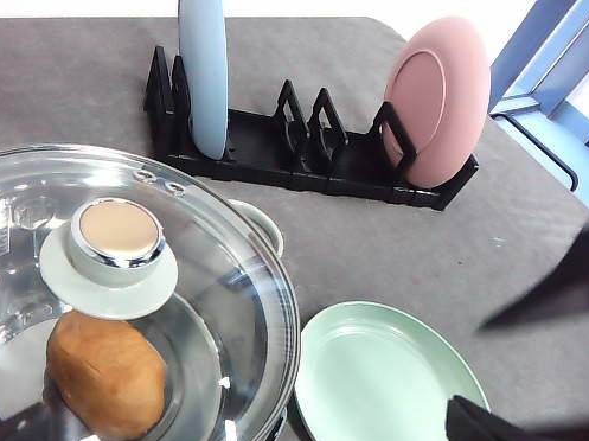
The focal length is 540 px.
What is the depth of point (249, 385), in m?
0.353
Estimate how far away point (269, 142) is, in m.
0.699
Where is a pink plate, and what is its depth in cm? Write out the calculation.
Pixel: (437, 88)
Opposite edges: (422, 28), (460, 168)
Apparent size = √((460 − 422)² + (168 − 28)²) = 145 px
Actual size ≈ 17.5 cm
Depth = focal length × actual size / apparent size = 540 × 17.5 / 145 = 65.2 cm
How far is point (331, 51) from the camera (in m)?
0.945
